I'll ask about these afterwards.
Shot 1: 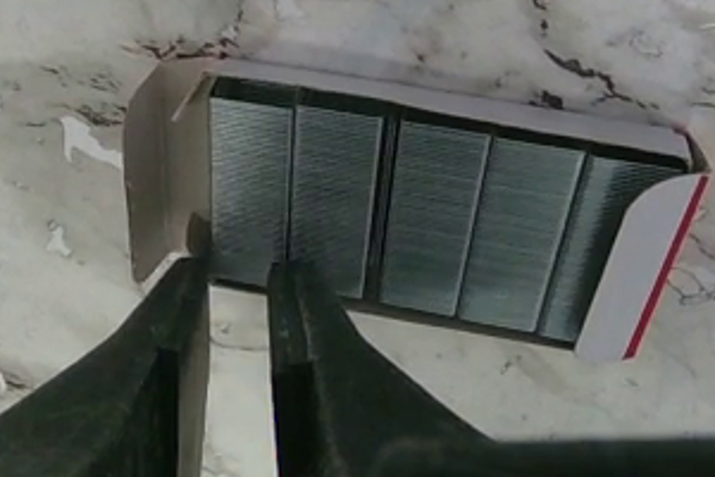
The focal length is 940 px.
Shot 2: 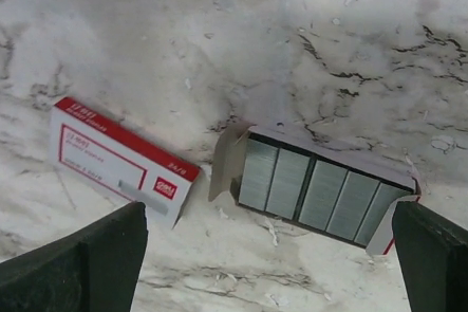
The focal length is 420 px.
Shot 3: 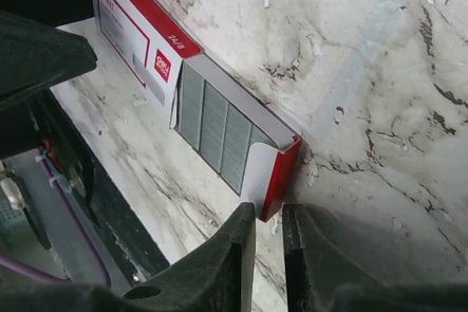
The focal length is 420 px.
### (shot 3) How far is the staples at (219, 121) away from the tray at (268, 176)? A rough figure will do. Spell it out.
one inch

